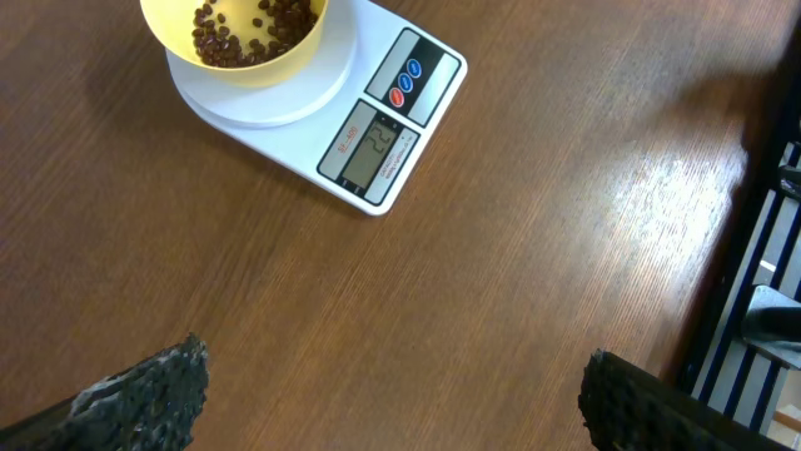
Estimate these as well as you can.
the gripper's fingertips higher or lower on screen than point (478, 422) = higher
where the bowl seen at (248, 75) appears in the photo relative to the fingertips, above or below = above
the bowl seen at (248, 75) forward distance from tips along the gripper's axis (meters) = 0.205
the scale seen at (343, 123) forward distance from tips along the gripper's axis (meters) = 0.243
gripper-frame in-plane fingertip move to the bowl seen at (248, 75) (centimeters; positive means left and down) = 9.8, -4.5
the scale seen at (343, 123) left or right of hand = left
